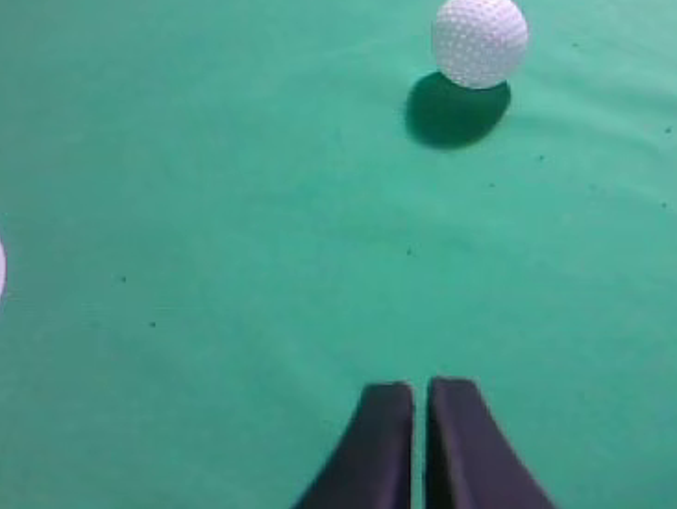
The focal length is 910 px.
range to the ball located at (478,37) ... 35 cm
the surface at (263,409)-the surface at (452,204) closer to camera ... the surface at (263,409)
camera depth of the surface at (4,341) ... 32 cm
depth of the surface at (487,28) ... 35 cm
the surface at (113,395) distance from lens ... 30 cm
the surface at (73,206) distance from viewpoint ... 35 cm
